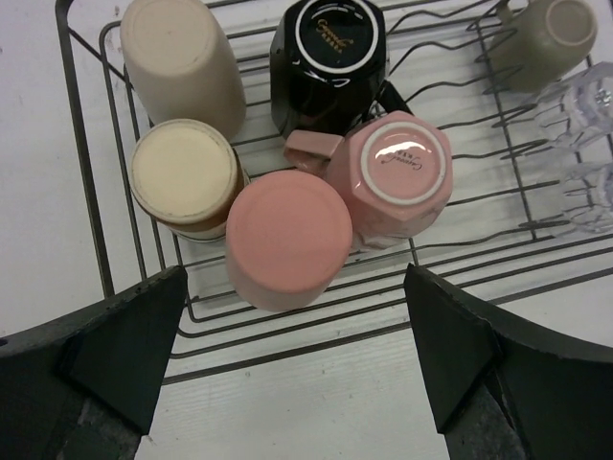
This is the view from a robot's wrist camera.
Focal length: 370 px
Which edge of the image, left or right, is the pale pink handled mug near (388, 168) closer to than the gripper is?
right
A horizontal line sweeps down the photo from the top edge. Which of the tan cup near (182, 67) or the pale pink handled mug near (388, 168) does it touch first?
the tan cup
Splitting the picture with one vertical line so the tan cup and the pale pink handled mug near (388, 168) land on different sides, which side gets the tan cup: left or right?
left
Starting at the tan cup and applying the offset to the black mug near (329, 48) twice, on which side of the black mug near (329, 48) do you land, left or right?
right
